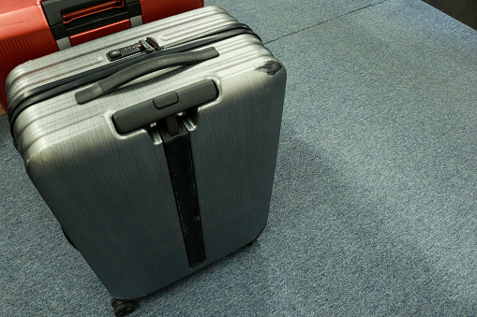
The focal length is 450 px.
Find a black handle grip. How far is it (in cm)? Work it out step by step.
Pixel: (144, 70)
Edge pixels: (75, 94), (214, 48)
Size in pixels = sqrt((214 - 75)^2 + (94 - 48)^2) = 146 px
Actual size: about 22.5 cm
Depth = focal length * actual size / size in pixels = 450 * 22.5 / 146 = 69.3 cm
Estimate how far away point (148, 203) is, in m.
0.797
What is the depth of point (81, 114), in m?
0.683
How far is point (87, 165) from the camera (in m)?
0.678
